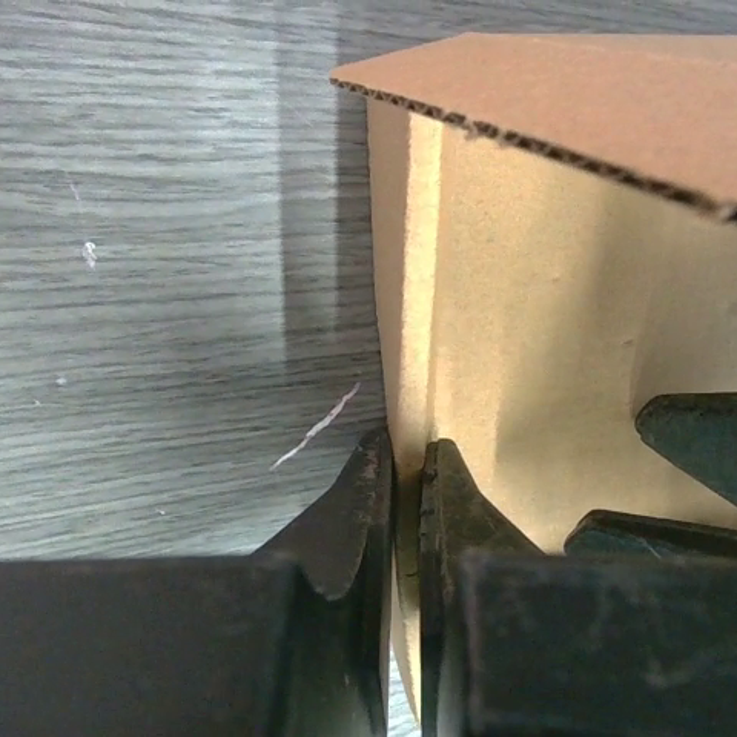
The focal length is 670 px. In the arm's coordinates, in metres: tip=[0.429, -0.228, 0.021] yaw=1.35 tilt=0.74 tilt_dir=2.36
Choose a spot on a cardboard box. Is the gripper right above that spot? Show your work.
Cardboard box: pixel (624, 280)
Spot straight below the gripper: (399, 448)
Error right in the image ~ 0.059 m
Error up in the image ~ 0.036 m
Image right, in the arm's axes = (cos(yaw), sin(yaw)) = (cos(1.35), sin(1.35)) = (0.219, 0.976)
Image up, in the arm's axes = (-sin(yaw), cos(yaw)) = (-0.976, 0.219)
Move = error right * image right + error up * image up = 0.059 * (0.219, 0.976) + 0.036 * (-0.976, 0.219) = (-0.022, 0.065) m
Target = tip + move = (0.429, -0.228) + (-0.022, 0.065) = (0.407, -0.163) m
Distance to move = sqrt((-0.022)**2 + 0.065**2) = 0.069 m
Lined up (within 0.02 m)? 0.069 >= 0.02, so no
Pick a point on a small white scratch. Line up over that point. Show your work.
Small white scratch: pixel (349, 395)
Spot straight below the gripper: (399, 448)
Error right in the image ~ -0.011 m
Error up in the image ~ 0.014 m
Image right, in the arm's axes = (cos(yaw), sin(yaw)) = (cos(1.35), sin(1.35)) = (0.219, 0.976)
Image up, in the arm's axes = (-sin(yaw), cos(yaw)) = (-0.976, 0.219)
Move = error right * image right + error up * image up = -0.011 * (0.219, 0.976) + 0.014 * (-0.976, 0.219) = (-0.016, -0.008) m
Target = tip + move = (0.429, -0.228) + (-0.016, -0.008) = (0.413, -0.236) m
Distance to move = sqrt((-0.016)**2 + (-0.008)**2) = 0.018 m
Lined up before the move (within 0.02 m)? 0.018 < 0.02, so yes
